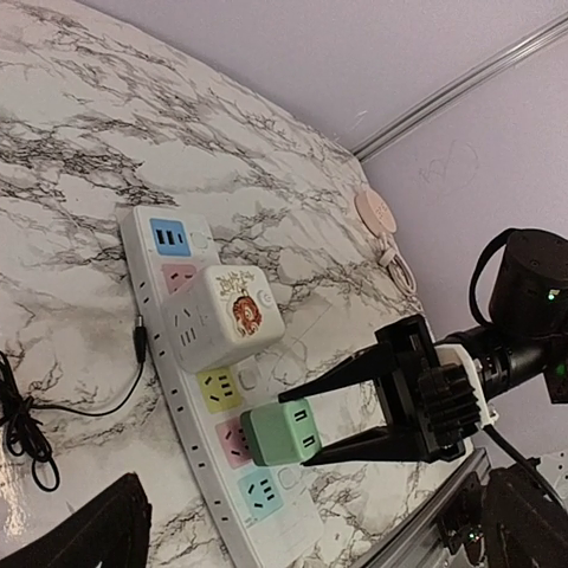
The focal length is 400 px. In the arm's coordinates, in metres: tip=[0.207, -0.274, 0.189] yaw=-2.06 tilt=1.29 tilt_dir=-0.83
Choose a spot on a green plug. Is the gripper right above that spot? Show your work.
Green plug: at (282, 432)
Where the gripper would land: (84, 516)
Error right in the image ≈ 0.089 m
Error up in the image ≈ 0.070 m
Image right, in the arm's axes = (cos(yaw), sin(yaw)) = (cos(-2.06), sin(-2.06)) = (-0.470, -0.883)
Image up, in the arm's axes = (-sin(yaw), cos(yaw)) = (0.883, -0.470)
Move = error right · image right + error up · image up = 0.089 · (-0.470, -0.883) + 0.070 · (0.883, -0.470) = (0.020, -0.111) m
Goal = tip + move = (0.207, -0.274) + (0.020, -0.111) = (0.227, -0.385) m
Length of the move = √(0.020² + (-0.111)²) = 0.113 m
Lined up (within 0.02 m)? 0.113 ≥ 0.02, so no
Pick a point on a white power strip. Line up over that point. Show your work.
White power strip: at (263, 509)
Where the gripper would land: (84, 516)
Error right in the image ≈ 0.116 m
Error up in the image ≈ 0.028 m
Image right, in the arm's axes = (cos(yaw), sin(yaw)) = (cos(-2.06), sin(-2.06)) = (-0.470, -0.883)
Image up, in the arm's axes = (-sin(yaw), cos(yaw)) = (0.883, -0.470)
Move = error right · image right + error up · image up = 0.116 · (-0.470, -0.883) + 0.028 · (0.883, -0.470) = (-0.030, -0.116) m
Goal = tip + move = (0.207, -0.274) + (-0.030, -0.116) = (0.177, -0.390) m
Length of the move = √((-0.030)² + (-0.116)²) = 0.120 m
Already lined up (within 0.02 m)? 0.120 ≥ 0.02, so no
